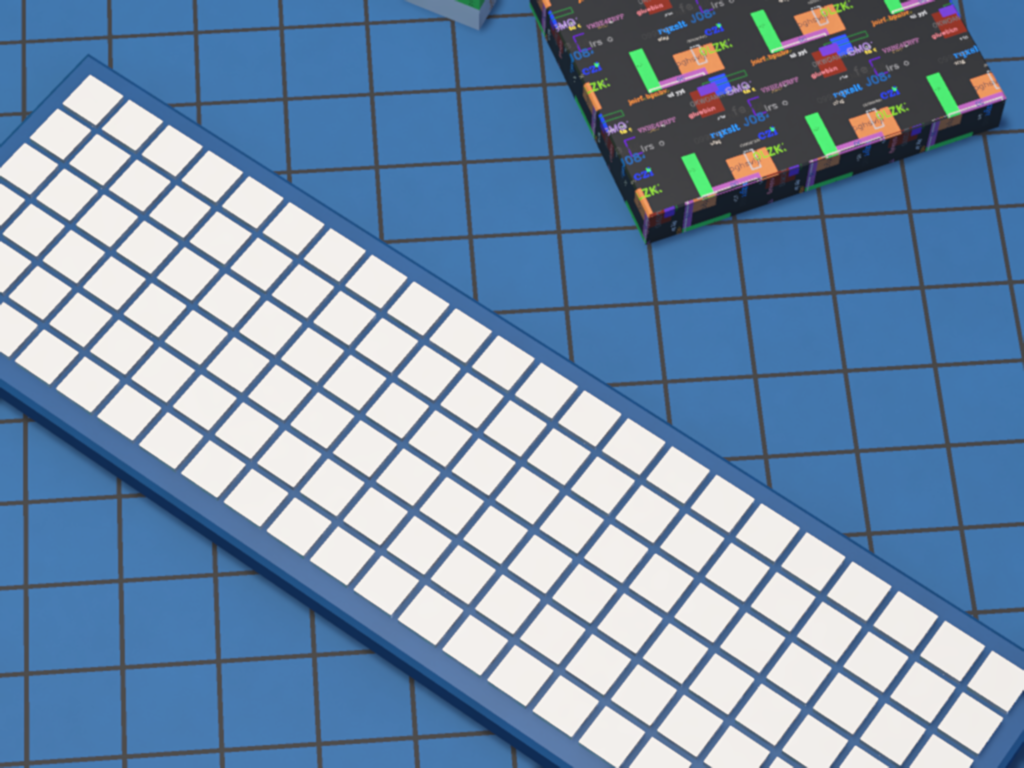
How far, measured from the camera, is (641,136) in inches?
45.98

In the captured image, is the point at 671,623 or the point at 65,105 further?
the point at 65,105

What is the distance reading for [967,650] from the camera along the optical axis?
42.30 inches

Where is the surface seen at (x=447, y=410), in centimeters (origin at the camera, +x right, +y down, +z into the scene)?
(-2.3, 0.9, 111.7)

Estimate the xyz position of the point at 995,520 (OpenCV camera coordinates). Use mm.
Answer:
(172, 49, 1118)

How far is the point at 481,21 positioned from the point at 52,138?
172 millimetres

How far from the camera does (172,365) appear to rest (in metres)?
1.122

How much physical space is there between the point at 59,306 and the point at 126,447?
64 millimetres

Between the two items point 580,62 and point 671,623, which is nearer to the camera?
point 671,623

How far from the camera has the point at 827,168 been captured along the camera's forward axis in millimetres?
1173

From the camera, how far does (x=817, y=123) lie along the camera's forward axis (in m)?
1.172

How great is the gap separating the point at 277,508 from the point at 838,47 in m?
0.283

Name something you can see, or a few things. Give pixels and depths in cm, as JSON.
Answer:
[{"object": "keyboard", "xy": [452, 473], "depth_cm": 110.5}]

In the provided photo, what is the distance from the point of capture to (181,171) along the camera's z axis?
1.163 m

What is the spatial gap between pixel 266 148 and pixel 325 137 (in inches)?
0.90

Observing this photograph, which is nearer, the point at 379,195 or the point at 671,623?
the point at 671,623

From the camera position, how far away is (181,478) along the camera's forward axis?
110.4cm

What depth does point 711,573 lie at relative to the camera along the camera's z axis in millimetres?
1087
